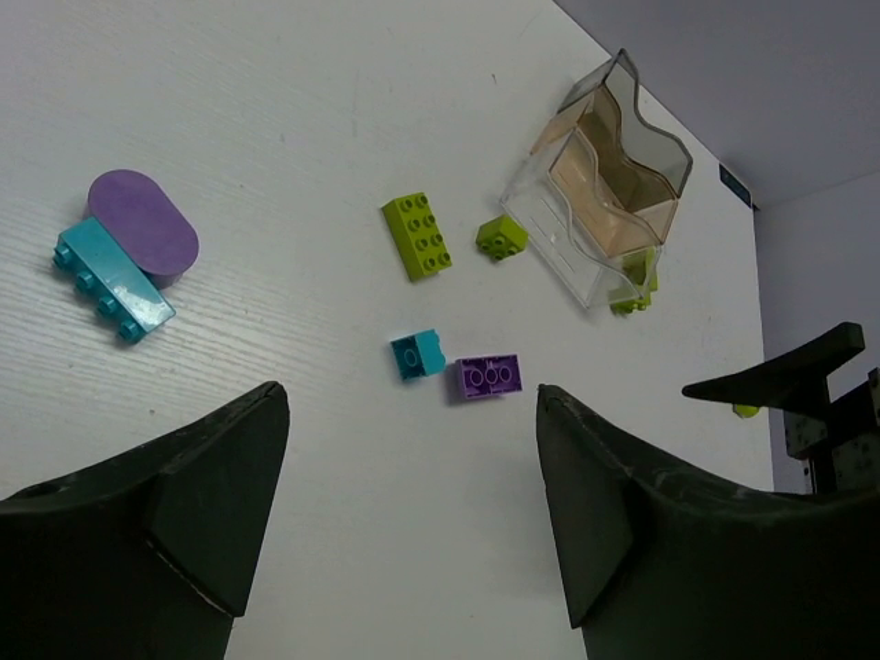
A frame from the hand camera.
Against the cyan-blue two-by-four studded brick at (90, 253), is the lime green brick at (407, 213) nearer to or farther from the camera? Reply closer or farther. Format: JSON Answer: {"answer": "farther"}
In the photo, is the cyan-blue two-by-four studded brick at (90, 253) further right or further left than the lime green brick at (407, 213)? Format: JSON Answer: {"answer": "left"}
To line up with the gripper, should the purple brick at (490, 374) travel right or left across the picture? Format: JSON Answer: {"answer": "left"}
Does the cyan-blue two-by-four studded brick at (90, 253) need to move down or up in the image so that it reaches the purple brick at (490, 374)? Format: JSON Answer: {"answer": "down"}
